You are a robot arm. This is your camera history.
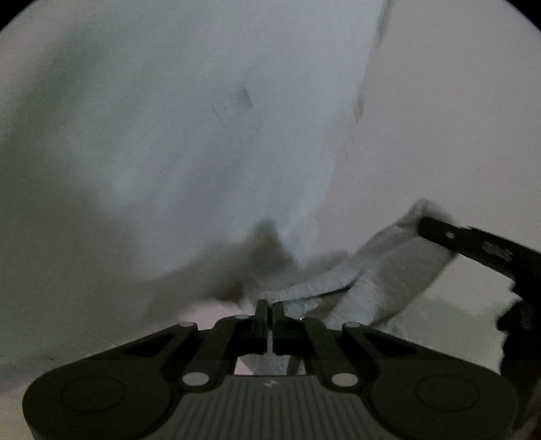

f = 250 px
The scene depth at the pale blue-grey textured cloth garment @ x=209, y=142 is 28.0 cm.
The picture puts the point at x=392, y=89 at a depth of 36.8 cm.
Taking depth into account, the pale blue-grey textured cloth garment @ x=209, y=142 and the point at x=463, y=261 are 42.1 cm apart.
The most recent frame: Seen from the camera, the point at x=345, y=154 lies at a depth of 46.6 cm.
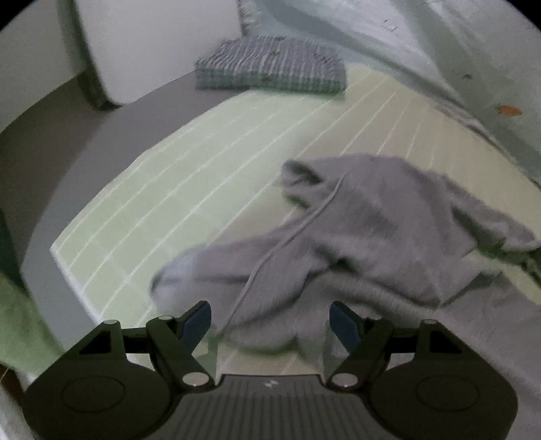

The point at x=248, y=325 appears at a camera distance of 17.3 cm.
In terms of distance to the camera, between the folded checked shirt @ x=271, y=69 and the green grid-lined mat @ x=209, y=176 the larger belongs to the folded checked shirt.
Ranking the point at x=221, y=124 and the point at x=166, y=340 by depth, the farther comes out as the point at x=221, y=124.
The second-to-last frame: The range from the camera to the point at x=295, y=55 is 28.2 cm.
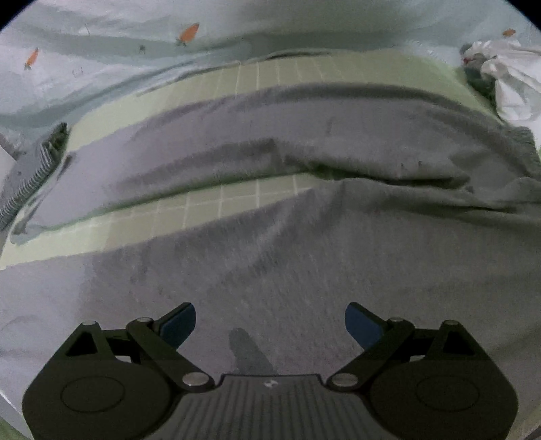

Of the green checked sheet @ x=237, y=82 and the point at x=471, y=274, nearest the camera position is the point at x=471, y=274.
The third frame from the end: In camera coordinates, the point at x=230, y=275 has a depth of 44.8 cm.
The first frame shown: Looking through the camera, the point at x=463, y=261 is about 32.5 cm away.
